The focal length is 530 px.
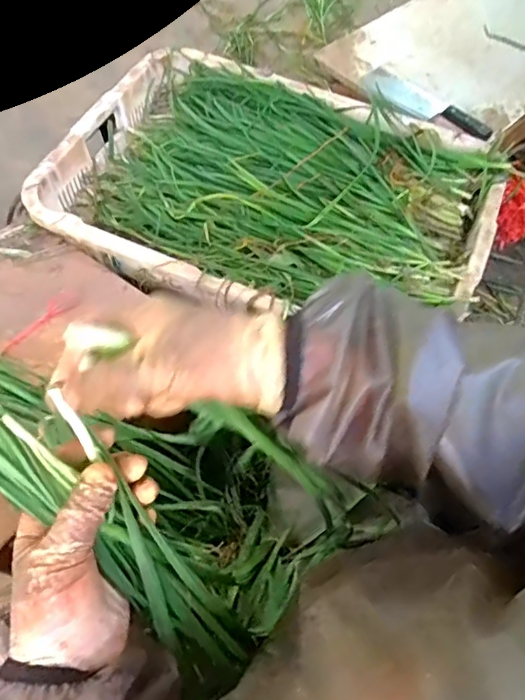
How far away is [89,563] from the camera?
29.5cm

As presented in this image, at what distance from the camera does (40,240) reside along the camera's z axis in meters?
0.804

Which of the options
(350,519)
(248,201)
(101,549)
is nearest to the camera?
(101,549)

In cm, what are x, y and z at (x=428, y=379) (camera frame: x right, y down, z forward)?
(8.8, 1.5, 27.8)

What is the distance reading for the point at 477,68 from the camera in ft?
3.313

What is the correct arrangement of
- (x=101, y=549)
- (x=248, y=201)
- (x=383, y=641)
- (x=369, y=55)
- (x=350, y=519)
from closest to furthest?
(x=383, y=641), (x=101, y=549), (x=350, y=519), (x=248, y=201), (x=369, y=55)

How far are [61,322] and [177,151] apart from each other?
37.1 centimetres

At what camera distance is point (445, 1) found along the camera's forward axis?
1.122 m

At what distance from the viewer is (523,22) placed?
1104 mm

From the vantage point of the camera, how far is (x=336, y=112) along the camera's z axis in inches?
36.40

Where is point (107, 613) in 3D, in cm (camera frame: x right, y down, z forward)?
(-8.8, 15.0, 29.9)

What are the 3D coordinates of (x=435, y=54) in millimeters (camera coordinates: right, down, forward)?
(339, -579, 1032)

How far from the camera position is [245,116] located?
0.938 m

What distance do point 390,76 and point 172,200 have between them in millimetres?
515

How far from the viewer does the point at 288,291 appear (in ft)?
2.405

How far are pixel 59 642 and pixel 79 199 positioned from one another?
0.779m

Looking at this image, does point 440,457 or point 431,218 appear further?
point 431,218

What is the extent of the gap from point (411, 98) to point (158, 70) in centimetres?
47.5

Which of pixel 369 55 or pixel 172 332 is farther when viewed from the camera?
pixel 369 55

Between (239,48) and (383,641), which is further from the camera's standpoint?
(239,48)

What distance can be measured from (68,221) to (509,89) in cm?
83.8

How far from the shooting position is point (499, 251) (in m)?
1.083

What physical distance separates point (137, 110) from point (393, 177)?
0.492 m
